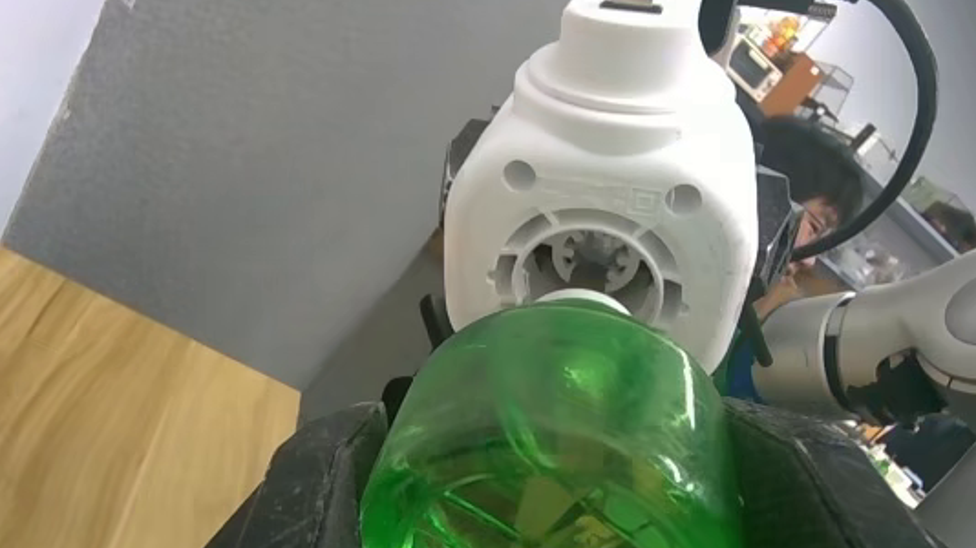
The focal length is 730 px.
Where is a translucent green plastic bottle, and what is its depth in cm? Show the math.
Pixel: (549, 512)
Edge pixels: (362, 513), (733, 482)
Size in pixels = sqrt((733 - 362)**2 + (513 - 482)**2) = 372 px
Physical size ~ 4.2 cm
Distance = focal length * physical size / size in pixels = 730 * 4.2 / 372 = 8.2 cm
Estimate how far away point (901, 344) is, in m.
0.314
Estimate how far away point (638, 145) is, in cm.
10.9
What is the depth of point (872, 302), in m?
0.332
